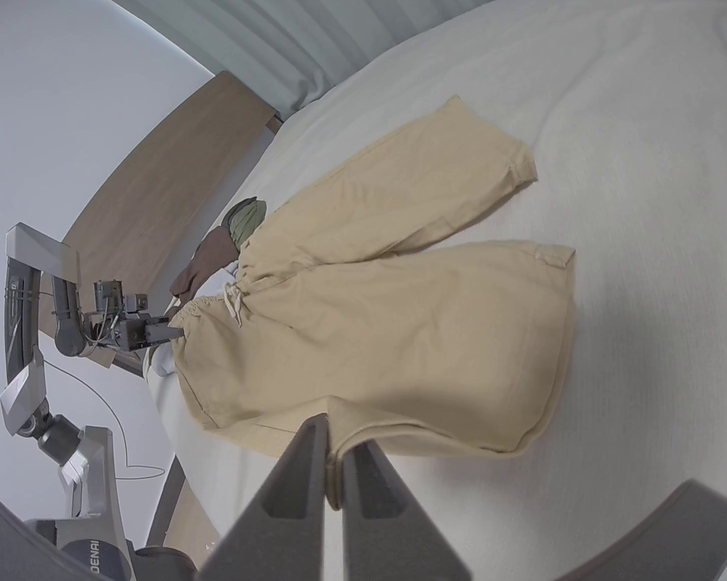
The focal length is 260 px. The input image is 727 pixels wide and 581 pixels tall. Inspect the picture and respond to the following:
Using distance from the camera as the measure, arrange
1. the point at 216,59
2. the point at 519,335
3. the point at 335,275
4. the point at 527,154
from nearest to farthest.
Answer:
the point at 519,335 < the point at 527,154 < the point at 335,275 < the point at 216,59

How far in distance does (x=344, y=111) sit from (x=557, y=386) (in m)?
0.781

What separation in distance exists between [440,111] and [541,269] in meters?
0.296

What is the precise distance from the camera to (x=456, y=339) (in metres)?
0.154

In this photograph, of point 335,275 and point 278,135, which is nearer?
point 335,275

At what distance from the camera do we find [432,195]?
9.20 inches

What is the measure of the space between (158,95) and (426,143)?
4.540 feet

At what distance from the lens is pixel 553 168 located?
17.5cm

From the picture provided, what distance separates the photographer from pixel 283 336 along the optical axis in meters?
0.263

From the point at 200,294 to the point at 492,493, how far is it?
57.8 centimetres

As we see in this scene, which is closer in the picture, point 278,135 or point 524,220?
point 524,220

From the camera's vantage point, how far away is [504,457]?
0.116 m

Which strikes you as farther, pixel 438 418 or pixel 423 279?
pixel 423 279

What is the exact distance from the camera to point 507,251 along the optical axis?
162 mm

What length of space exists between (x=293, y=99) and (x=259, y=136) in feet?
0.880

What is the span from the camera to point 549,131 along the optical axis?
18.9 cm

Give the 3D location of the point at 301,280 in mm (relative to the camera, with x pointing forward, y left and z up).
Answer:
(288, 70, 11)

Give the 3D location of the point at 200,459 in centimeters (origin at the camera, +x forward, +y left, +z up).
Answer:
(27.3, 21.4, -23.3)

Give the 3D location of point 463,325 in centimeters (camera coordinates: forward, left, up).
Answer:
(15.5, -6.1, -2.2)

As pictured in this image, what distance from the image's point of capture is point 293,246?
0.313 meters

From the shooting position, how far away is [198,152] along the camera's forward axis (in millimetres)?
938

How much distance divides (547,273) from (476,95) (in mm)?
302

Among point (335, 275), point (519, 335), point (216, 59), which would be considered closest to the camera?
point (519, 335)
